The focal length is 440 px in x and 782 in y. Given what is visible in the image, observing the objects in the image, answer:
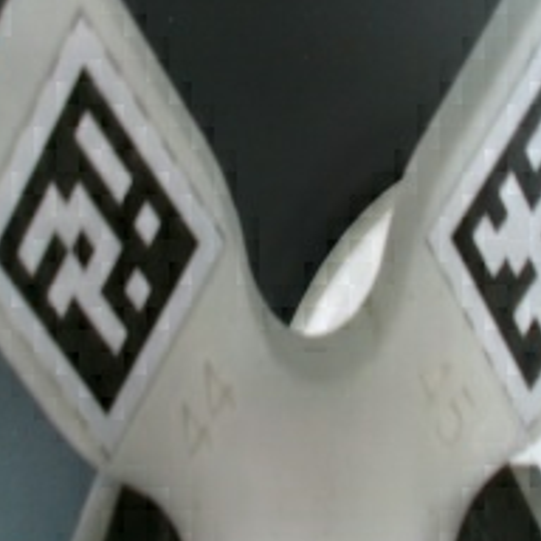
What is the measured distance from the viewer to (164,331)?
66 mm

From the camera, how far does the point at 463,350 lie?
2.64 inches

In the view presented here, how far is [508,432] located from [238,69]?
0.409 ft

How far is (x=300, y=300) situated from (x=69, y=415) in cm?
12.1

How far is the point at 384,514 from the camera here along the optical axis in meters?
0.073

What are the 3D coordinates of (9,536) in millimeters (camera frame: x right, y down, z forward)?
(-106, 61, 186)

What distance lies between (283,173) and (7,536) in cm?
13.9

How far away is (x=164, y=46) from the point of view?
0.545ft

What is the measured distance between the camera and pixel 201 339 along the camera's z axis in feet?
0.219

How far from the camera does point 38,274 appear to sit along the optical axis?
0.208 feet

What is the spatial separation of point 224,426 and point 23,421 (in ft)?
0.468

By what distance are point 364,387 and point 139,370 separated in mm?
34

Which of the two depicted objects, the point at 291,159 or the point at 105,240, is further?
the point at 291,159

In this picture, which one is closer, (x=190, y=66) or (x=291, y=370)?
(x=291, y=370)

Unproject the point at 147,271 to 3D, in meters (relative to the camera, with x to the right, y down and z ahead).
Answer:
(-0.017, 0.000, 0.064)

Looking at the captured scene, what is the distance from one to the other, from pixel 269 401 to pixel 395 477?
0.022 meters

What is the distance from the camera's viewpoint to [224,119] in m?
0.170

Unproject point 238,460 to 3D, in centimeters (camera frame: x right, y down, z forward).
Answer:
(-0.5, 1.7, 7.1)

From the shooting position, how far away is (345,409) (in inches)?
2.75

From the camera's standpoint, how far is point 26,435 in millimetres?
180

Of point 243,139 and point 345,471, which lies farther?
point 243,139
